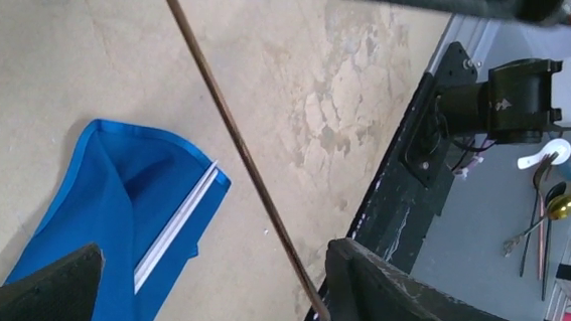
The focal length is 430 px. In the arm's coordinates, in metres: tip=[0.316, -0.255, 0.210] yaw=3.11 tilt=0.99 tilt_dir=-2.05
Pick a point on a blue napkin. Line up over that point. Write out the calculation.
Blue napkin: pixel (137, 168)
Spot straight below the gripper: (93, 217)
Gap right in the image ≈ 0.035 m
Gap up in the image ≈ 0.033 m
Image right, in the arm's axes = (cos(yaw), sin(yaw)) = (cos(3.11), sin(3.11)) = (-1.000, 0.032)
Image up, in the arm's axes = (-sin(yaw), cos(yaw)) = (-0.032, -1.000)
Move = gap right * image right + gap up * image up = 0.035 * (-1.000, 0.032) + 0.033 * (-0.032, -1.000) = (-0.036, -0.032) m
Target = tip + move = (0.316, -0.255) + (-0.036, -0.032) = (0.280, -0.287) m
Length of the move = sqrt((-0.036)^2 + (-0.032)^2) = 0.048 m
Lined up before moving (within 0.02 m)? 0.048 >= 0.02, so no
